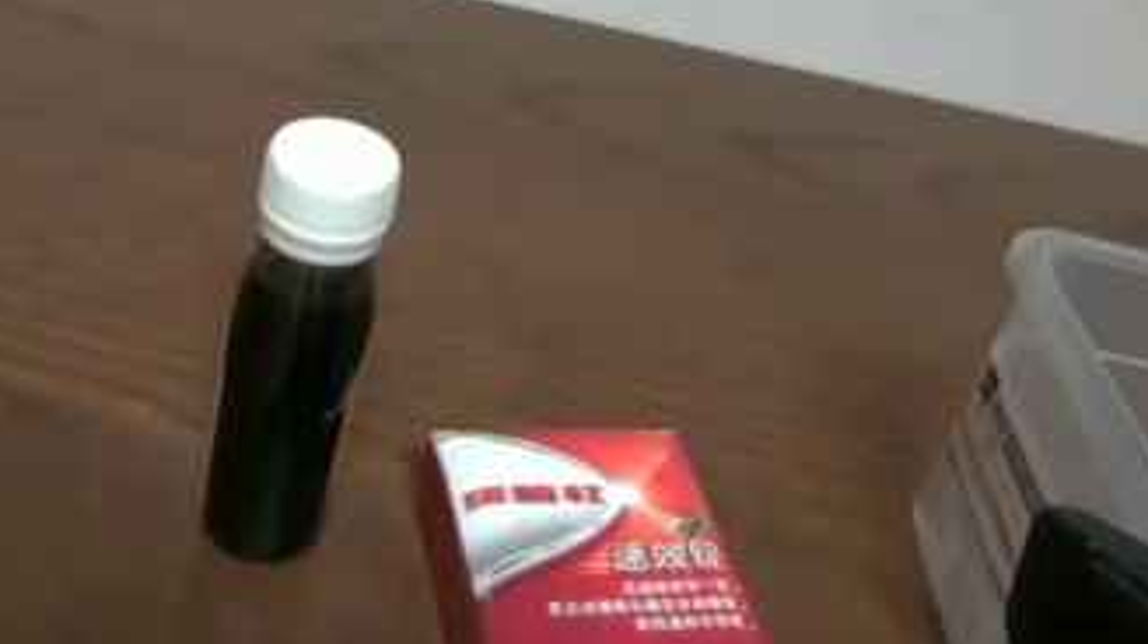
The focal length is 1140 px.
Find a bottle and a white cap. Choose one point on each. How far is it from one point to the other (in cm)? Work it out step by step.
Bottle: pixel (302, 327), depth ≈ 25.1 cm
White cap: pixel (334, 162), depth ≈ 23.9 cm
Offset in the image plane ≈ 3.7 cm
Depth offset = 25.1 - 23.9 = 1.2 cm
Straight-line distance = √(offset in the image plane² + depth offset²) = √(3.7² + 1.2²) = 3.9 cm
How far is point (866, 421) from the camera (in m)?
0.392
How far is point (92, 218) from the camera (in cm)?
39.0
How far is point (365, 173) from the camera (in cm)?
23.9
